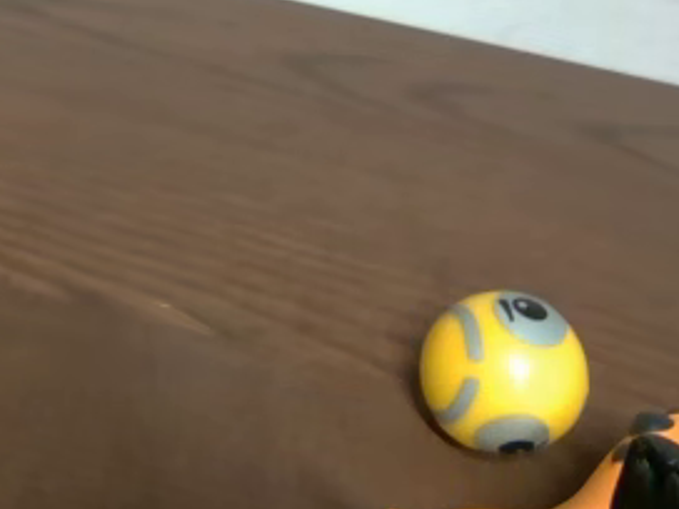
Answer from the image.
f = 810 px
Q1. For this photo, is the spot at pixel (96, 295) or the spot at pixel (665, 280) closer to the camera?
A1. the spot at pixel (96, 295)

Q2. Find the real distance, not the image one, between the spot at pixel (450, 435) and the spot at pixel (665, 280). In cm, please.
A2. ~17.5 centimeters

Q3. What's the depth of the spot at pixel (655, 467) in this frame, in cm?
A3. ~9.4 centimeters

